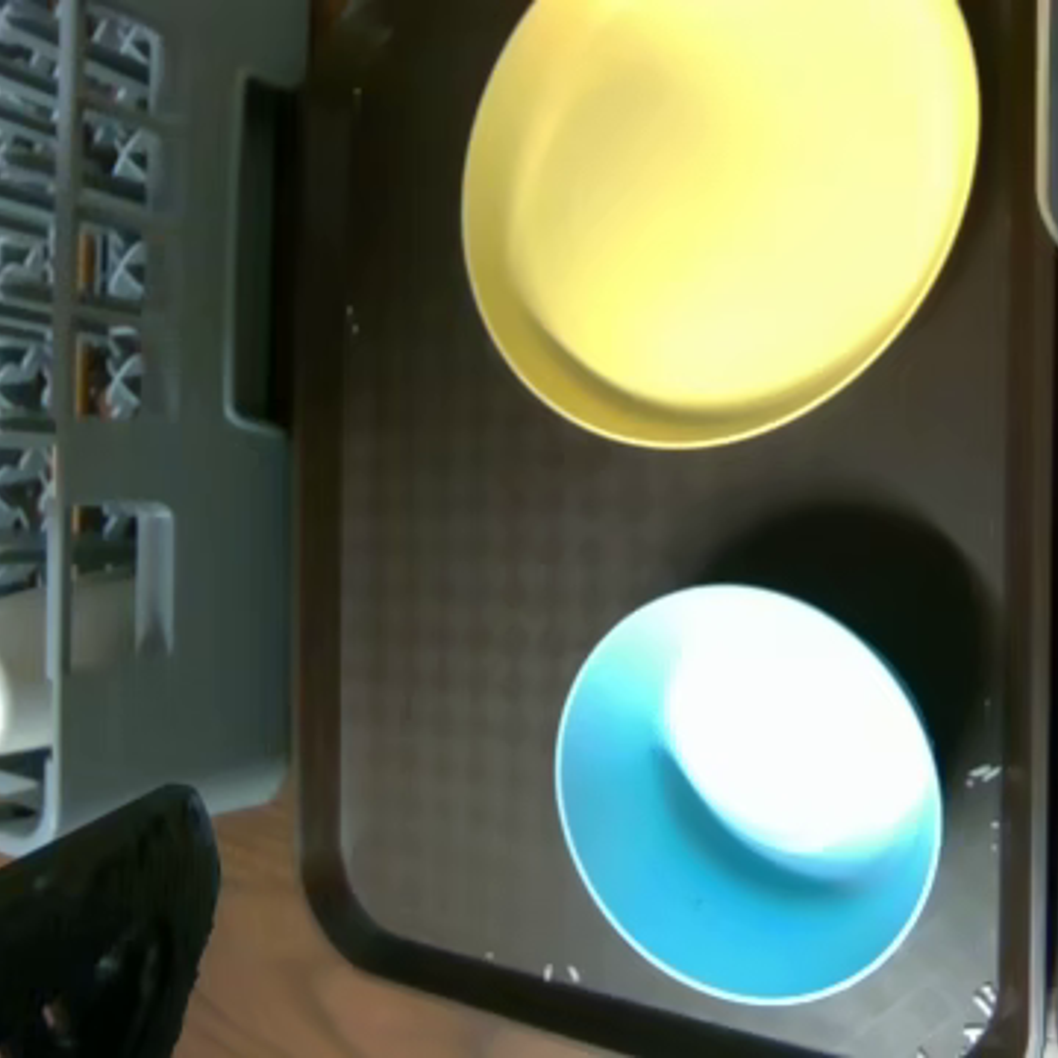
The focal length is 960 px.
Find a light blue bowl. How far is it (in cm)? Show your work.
Pixel: (762, 924)
Edge pixels: (556, 794), (938, 794)
Size in the image = 938 - 556 = 382 px
Physical size ≈ 11.8 cm
Distance from the camera = focal length × physical size / size in the image = 960 × 11.8 / 382 = 29.7 cm
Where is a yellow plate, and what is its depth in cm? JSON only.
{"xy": [724, 151], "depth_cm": 32.6}
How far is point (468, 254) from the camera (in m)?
0.351
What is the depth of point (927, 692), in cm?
29.5
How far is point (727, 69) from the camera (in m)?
0.325
